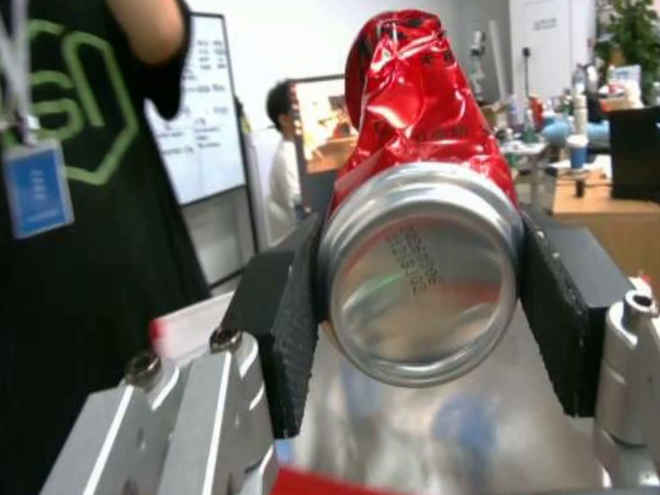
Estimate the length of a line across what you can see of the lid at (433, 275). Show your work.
Actual span ≈ 4.8 cm
Opposite edges: (319, 265), (516, 283)
Apparent span = √((516 − 319)² + (283 − 265)²) = 198 px
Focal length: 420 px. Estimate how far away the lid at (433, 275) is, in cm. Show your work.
Distance from the camera = focal length × actual span ÷ apparent span = 420 × 4.8 ÷ 198 = 10.2 cm
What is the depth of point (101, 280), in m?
0.653
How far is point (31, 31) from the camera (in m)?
0.598
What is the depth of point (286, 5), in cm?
360.6
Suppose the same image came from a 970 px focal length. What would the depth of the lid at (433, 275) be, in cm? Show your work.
Distance from the camera = focal length × actual span ÷ apparent span = 970 × 4.8 ÷ 198 = 23.5 cm
